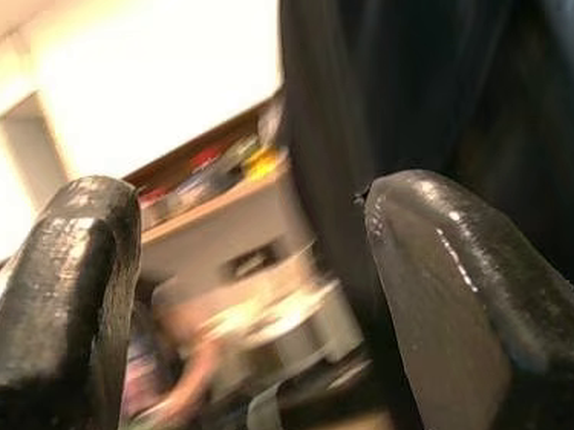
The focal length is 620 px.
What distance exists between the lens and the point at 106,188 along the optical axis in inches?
3.37

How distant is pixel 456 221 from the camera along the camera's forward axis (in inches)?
2.98

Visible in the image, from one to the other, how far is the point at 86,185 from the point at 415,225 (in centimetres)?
4.5

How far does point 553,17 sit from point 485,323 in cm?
26.1

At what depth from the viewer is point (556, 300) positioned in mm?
67

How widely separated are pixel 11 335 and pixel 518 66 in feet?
0.936

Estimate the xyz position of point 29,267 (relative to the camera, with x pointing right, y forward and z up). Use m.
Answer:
(-0.028, 0.067, -0.006)

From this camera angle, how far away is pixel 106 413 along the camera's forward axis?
2.76 inches

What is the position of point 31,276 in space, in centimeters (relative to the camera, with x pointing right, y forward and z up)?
(-2.7, 6.5, -0.7)

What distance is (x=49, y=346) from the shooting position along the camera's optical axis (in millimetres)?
59

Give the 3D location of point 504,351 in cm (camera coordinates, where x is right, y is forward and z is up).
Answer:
(2.1, 6.3, -1.3)

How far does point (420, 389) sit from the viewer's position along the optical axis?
90 millimetres

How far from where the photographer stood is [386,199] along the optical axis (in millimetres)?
93

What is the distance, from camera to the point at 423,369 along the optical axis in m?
0.088

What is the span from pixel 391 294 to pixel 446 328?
0.024 m

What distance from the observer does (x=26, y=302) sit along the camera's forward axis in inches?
2.45
